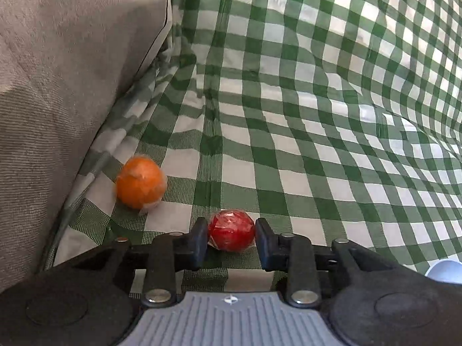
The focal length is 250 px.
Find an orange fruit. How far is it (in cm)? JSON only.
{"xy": [141, 181], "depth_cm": 15.8}
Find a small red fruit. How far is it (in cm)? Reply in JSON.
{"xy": [231, 229], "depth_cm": 15.5}
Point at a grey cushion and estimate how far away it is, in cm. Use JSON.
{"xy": [49, 74], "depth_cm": 9.2}
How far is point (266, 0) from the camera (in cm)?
34.2
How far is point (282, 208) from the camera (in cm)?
21.3
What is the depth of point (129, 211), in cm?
16.8
